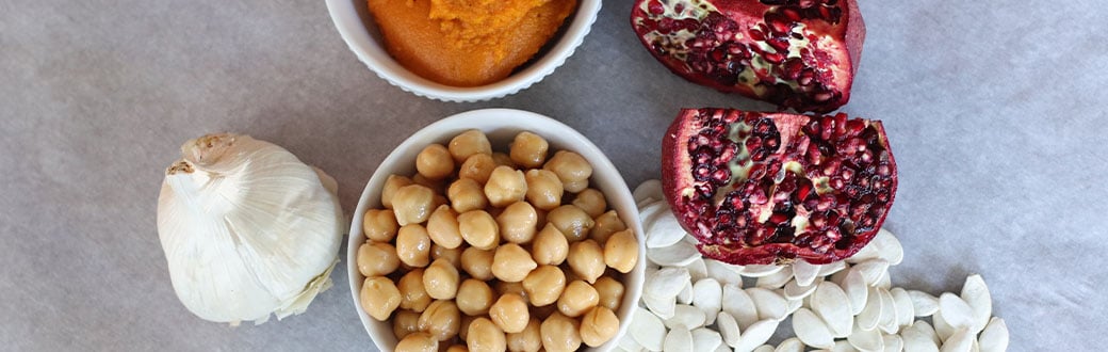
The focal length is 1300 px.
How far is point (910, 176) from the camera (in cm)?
46.6
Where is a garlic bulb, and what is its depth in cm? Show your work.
Location: (246, 228)
Edges: (184, 144), (304, 308)
Apparent size = sqrt((304 - 184)^2 + (308 - 144)^2) = 203 px
Actual size: about 6.6 cm
Depth = focal length * actual size / apparent size = 1300 * 6.6 / 203 = 42.3 cm
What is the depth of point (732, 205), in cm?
42.3
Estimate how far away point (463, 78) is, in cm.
41.3
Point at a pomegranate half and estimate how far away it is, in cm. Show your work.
Location: (777, 185)
Edges: (662, 175), (894, 193)
Apparent size = sqrt((894 - 662)^2 + (193 - 175)^2) = 233 px
Actual size: about 7.6 cm
Depth = focal length * actual size / apparent size = 1300 * 7.6 / 233 = 42.4 cm
